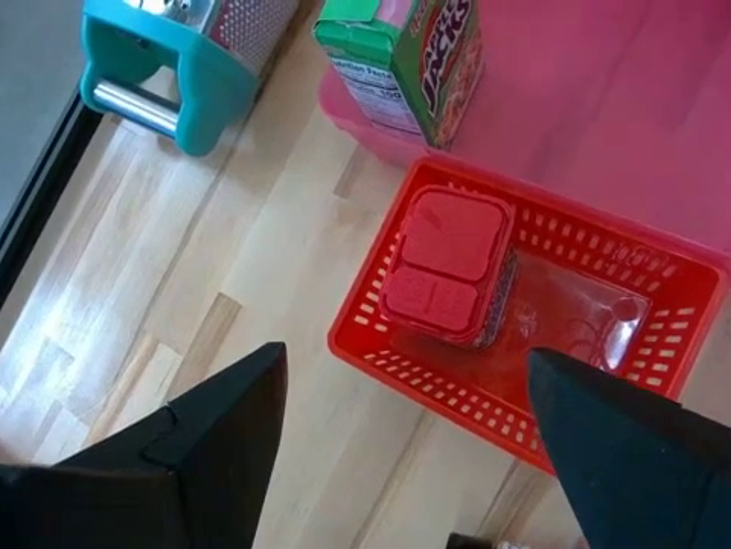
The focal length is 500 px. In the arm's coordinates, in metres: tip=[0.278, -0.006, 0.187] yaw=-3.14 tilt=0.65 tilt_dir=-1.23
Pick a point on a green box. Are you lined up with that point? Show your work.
Green box: at (405, 58)
Spot straight below the gripper: (457, 391)
Error right in the image ≈ -0.011 m
Error up in the image ≈ 0.142 m
Image right, in the arm's axes = (cos(yaw), sin(yaw)) = (cos(-3.14), sin(-3.14)) = (-1.000, -0.002)
Image up, in the arm's axes = (-sin(yaw), cos(yaw)) = (0.002, -1.000)
Move = error right × image right + error up × image up = -0.011 × (-1.000, -0.002) + 0.142 × (0.002, -1.000) = (0.011, -0.142) m
New position = tip + move = (0.278, -0.006) + (0.011, -0.142) = (0.289, -0.148) m
Distance to move = √(0.011² + (-0.142)²) = 0.142 m
Lined up (within 0.02 m)? 0.142 ≥ 0.02, so no
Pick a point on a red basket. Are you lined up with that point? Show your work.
Red basket: at (466, 382)
Spot straight below the gripper: (457, 391)
Error right in the image ≈ 0.004 m
Error up in the image ≈ 0.006 m
Image right, in the arm's axes = (cos(yaw), sin(yaw)) = (cos(-3.14), sin(-3.14)) = (-1.000, -0.002)
Image up, in the arm's axes = (-sin(yaw), cos(yaw)) = (0.002, -1.000)
Move = error right × image right + error up × image up = 0.004 × (-1.000, -0.002) + 0.006 × (0.002, -1.000) = (-0.004, -0.006) m
New position = tip + move = (0.278, -0.006) + (-0.004, -0.006) = (0.274, -0.012) m
Distance to move = √((-0.004)² + (-0.006)²) = 0.007 m
Lined up (within 0.02 m)? 0.007 < 0.02, so yes
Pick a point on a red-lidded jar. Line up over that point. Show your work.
Red-lidded jar: at (453, 261)
Spot straight below the gripper: (457, 391)
Error right in the image ≈ 0.005 m
Error up in the image ≈ 0.053 m
Image right, in the arm's axes = (cos(yaw), sin(yaw)) = (cos(-3.14), sin(-3.14)) = (-1.000, -0.002)
Image up, in the arm's axes = (-sin(yaw), cos(yaw)) = (0.002, -1.000)
Move = error right × image right + error up × image up = 0.005 × (-1.000, -0.002) + 0.053 × (0.002, -1.000) = (-0.005, -0.053) m
New position = tip + move = (0.278, -0.006) + (-0.005, -0.053) = (0.273, -0.059) m
Distance to move = √((-0.005)² + (-0.053)²) = 0.053 m
Lined up already (within 0.02 m)? 0.053 ≥ 0.02, so no
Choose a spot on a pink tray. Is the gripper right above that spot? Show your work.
Pink tray: at (658, 105)
Spot straight below the gripper: (457, 391)
Error right in the image ≈ 0.120 m
Error up in the image ≈ 0.158 m
Image right, in the arm's axes = (cos(yaw), sin(yaw)) = (cos(-3.14), sin(-3.14)) = (-1.000, -0.002)
Image up, in the arm's axes = (-sin(yaw), cos(yaw)) = (0.002, -1.000)
Move = error right × image right + error up × image up = 0.120 × (-1.000, -0.002) + 0.158 × (0.002, -1.000) = (-0.120, -0.158) m
New position = tip + move = (0.278, -0.006) + (-0.120, -0.158) = (0.158, -0.164) m
Distance to move = √((-0.120)² + (-0.158)²) = 0.198 m
Lined up (within 0.02 m)? 0.198 ≥ 0.02, so no
